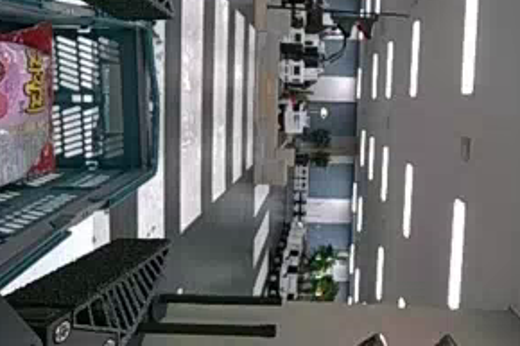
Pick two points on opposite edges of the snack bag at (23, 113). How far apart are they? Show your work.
True size ≈ 16.3 cm
Opposite edges: (22, 31), (24, 178)
Size in pixels = sqrt((24 - 22)^2 + (178 - 31)^2) = 147 px
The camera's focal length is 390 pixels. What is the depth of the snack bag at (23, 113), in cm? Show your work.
Distance from the camera = focal length * true size / size in pixels = 390 * 16.3 / 147 = 43.2 cm
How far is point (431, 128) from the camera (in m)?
5.448
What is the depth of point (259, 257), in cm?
768.3
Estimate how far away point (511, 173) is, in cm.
316.2
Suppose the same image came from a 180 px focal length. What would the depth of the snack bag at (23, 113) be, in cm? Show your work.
Distance from the camera = focal length * true size / size in pixels = 180 * 16.3 / 147 = 20.0 cm
